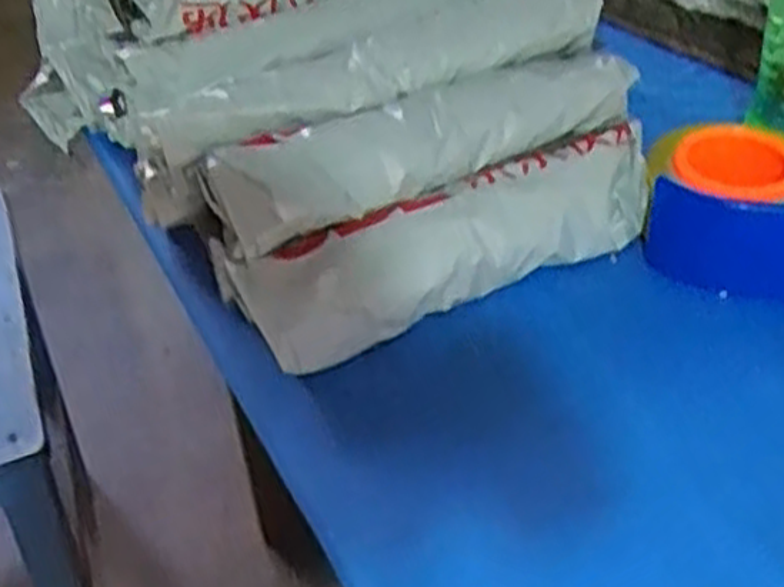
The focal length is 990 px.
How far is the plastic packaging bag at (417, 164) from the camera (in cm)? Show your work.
Edge pixels: (208, 198), (639, 74)
Real span ≈ 25.5 cm
Apparent span = √((639 − 208)² + (198 − 74)²) = 448 px
Distance = focal length × real span / apparent span = 990 × 25.5 / 448 = 56.4 cm
